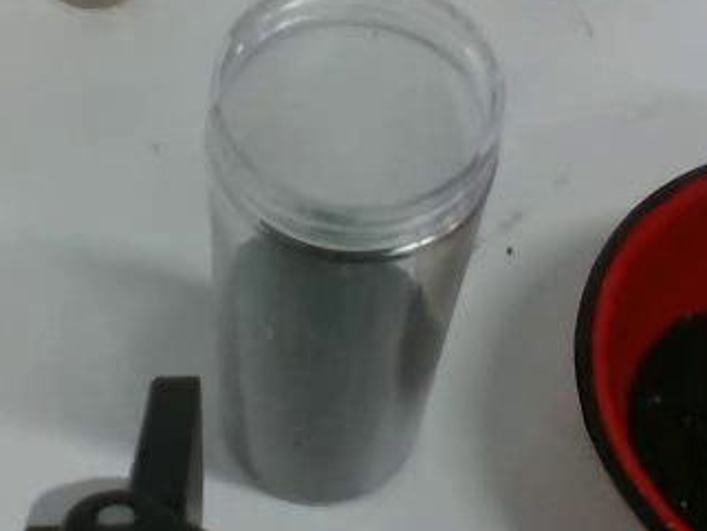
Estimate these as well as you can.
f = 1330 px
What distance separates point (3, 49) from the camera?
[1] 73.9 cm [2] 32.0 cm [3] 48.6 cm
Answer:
[3] 48.6 cm
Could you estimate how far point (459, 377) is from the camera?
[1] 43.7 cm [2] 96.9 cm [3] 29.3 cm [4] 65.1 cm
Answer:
[1] 43.7 cm
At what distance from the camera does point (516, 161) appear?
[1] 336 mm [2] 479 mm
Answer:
[2] 479 mm
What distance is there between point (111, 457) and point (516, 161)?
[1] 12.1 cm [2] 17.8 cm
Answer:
[2] 17.8 cm
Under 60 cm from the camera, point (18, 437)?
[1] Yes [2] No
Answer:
[1] Yes
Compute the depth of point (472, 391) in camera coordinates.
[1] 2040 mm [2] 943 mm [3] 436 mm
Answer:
[3] 436 mm
